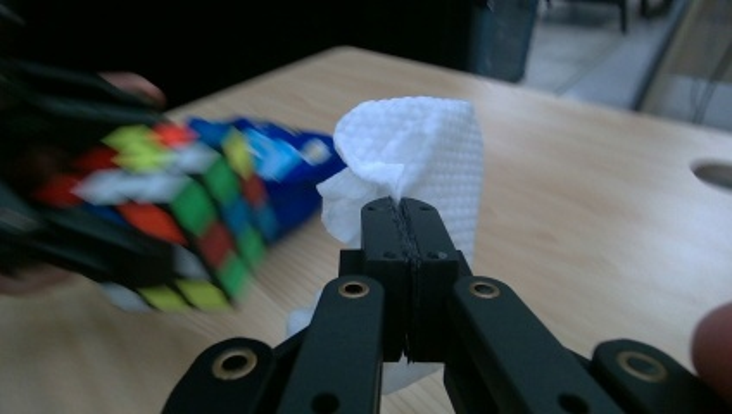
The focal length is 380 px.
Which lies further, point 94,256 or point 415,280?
point 94,256

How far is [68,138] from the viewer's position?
0.538 ft

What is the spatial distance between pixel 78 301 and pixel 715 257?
0.440 meters

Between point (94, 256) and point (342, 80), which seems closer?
point (94, 256)

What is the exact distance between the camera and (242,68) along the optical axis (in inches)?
44.52

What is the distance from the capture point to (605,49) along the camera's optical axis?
7.694 ft

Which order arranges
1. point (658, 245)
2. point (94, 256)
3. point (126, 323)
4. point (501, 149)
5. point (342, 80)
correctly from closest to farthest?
point (94, 256) → point (126, 323) → point (658, 245) → point (501, 149) → point (342, 80)

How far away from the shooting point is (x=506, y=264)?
0.260 meters

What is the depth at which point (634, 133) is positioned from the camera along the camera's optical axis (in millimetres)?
382

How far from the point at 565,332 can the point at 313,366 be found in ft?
0.707

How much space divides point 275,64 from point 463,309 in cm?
129.6

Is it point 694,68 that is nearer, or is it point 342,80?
point 342,80

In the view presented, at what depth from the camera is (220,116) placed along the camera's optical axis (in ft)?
1.567

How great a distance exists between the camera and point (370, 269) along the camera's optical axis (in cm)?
7.6

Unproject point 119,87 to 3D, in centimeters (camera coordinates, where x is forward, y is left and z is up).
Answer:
(18.3, 12.0, 5.9)

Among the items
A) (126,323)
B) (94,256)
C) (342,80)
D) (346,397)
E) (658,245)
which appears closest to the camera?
(346,397)

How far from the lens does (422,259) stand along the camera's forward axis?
0.240 feet

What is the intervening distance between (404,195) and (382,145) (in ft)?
0.076

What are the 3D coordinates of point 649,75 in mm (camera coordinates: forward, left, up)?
(1357, -1039, 481)

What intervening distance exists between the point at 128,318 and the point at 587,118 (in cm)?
46.7

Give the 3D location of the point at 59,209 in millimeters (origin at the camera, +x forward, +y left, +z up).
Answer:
(123, 101, -1)

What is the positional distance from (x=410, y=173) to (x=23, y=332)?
286mm

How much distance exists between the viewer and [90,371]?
22.0 centimetres
